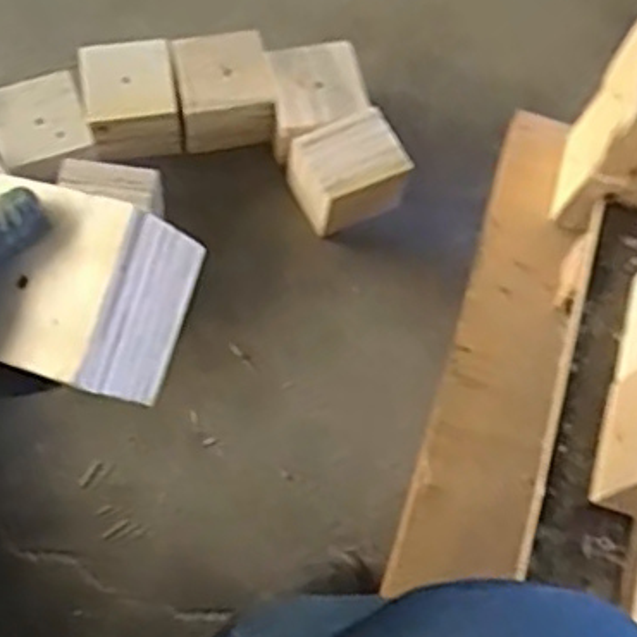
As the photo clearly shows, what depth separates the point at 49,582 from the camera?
0.863m

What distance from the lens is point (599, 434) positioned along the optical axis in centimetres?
70.7

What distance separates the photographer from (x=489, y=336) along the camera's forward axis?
82.1 centimetres

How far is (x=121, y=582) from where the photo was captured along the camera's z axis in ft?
2.869

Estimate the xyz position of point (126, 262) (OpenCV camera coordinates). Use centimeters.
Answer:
(-9.2, -2.7, 45.0)

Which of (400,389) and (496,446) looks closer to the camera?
(496,446)

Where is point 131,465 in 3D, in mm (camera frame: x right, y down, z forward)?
(-179, 140, 908)

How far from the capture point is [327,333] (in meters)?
0.990

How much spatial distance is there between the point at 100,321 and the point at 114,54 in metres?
0.623

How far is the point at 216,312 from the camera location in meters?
0.962

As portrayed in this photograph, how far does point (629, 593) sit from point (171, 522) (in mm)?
409

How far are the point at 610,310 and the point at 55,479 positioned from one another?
0.515m

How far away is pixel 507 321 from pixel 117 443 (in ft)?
1.248

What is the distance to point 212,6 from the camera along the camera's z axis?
1179 millimetres

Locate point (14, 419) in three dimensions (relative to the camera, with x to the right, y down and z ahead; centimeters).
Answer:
(-29.3, 9.7, 91.0)

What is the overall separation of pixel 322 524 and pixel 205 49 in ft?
1.640

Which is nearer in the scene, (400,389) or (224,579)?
(224,579)

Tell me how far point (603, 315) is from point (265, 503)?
1.163ft

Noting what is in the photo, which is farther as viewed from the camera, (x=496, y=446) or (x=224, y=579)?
(x=224, y=579)

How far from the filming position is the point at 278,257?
100.0 cm

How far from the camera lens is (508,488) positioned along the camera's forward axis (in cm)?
77.7

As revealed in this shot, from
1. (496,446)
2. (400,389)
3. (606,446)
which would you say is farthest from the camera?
(400,389)

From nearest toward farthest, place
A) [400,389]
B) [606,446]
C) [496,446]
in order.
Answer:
[606,446]
[496,446]
[400,389]
